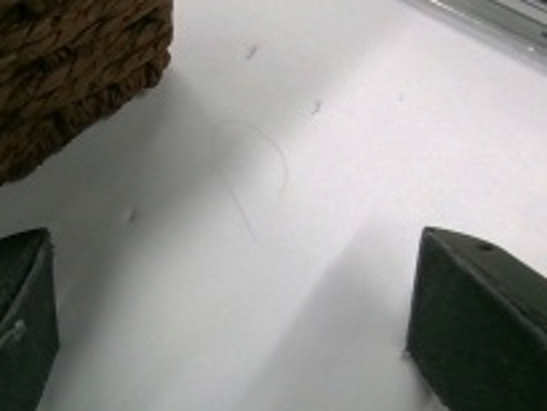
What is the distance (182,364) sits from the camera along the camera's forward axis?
0.10 m

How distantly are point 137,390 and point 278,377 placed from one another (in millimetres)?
25

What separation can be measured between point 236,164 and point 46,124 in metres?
0.04

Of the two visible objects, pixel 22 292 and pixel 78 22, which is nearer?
pixel 22 292

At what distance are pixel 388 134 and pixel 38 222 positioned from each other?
3.07 inches

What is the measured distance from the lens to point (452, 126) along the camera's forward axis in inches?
5.44

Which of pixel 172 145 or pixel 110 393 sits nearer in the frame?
pixel 110 393

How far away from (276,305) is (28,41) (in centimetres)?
6.4

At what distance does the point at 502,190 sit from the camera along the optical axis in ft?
0.43

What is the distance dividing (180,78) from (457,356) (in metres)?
0.09

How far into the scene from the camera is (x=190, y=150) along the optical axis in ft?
0.41

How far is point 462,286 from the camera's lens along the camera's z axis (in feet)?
0.27

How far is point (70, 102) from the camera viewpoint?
11.0 centimetres

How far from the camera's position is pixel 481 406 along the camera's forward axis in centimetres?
7.8

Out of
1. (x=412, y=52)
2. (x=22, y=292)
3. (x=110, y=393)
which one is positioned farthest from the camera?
(x=412, y=52)

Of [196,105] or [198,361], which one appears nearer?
[198,361]

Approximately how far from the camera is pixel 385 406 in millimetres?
101

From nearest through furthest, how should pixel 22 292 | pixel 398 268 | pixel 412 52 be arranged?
pixel 22 292 < pixel 398 268 < pixel 412 52

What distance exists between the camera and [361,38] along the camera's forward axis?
151mm

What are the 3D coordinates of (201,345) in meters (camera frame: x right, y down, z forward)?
(-0.013, 0.025, 0.102)

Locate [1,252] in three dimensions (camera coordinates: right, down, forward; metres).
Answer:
(-0.039, 0.007, 0.078)

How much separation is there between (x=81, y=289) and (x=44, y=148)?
30 millimetres

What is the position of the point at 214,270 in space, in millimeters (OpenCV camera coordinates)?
(-12, 13, 110)
